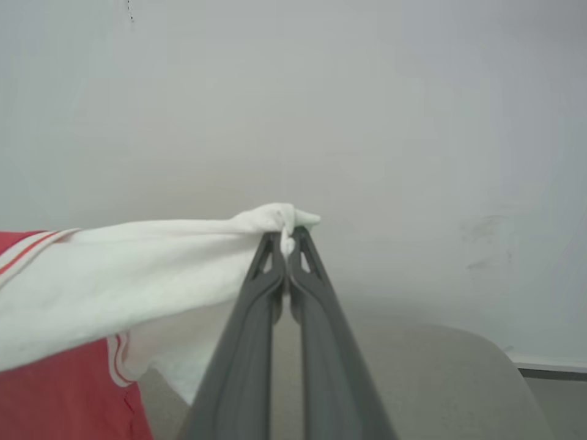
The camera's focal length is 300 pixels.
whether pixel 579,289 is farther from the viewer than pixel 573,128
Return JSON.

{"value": true}

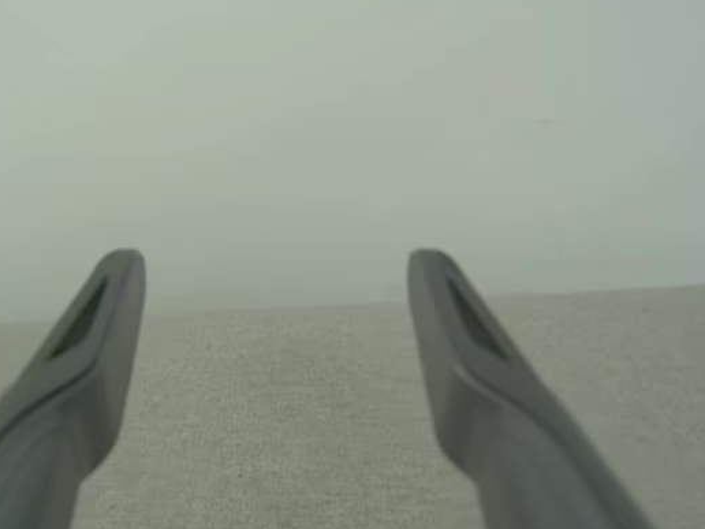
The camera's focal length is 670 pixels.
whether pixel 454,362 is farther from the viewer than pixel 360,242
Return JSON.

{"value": false}

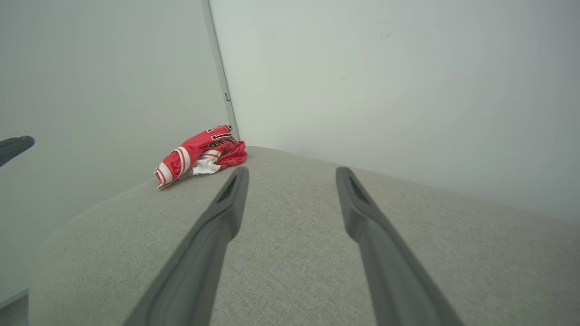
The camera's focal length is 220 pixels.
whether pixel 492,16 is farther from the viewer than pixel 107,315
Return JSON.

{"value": true}

